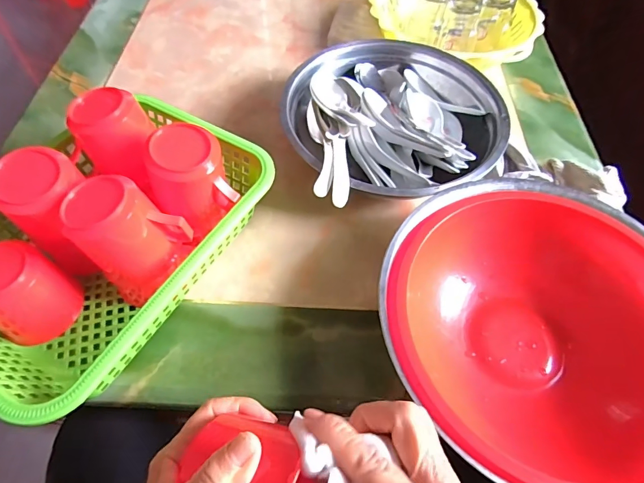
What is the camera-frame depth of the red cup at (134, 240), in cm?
34.2
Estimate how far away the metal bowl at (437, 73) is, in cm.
49.1
